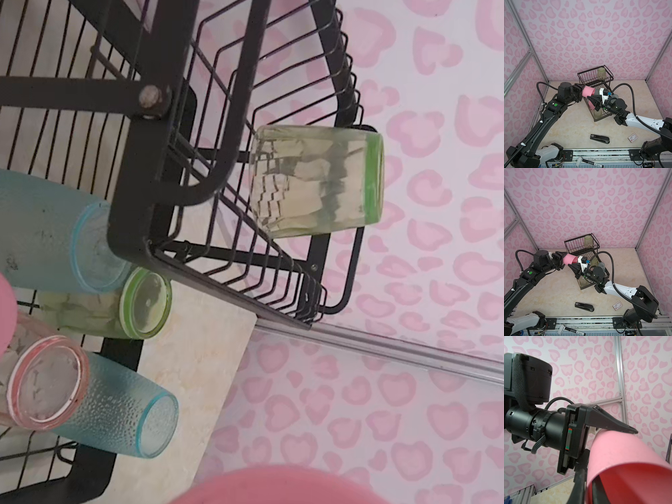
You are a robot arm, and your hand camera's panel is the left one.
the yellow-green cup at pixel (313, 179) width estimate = 97 millimeters.
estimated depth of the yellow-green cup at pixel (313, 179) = 325 millimeters.
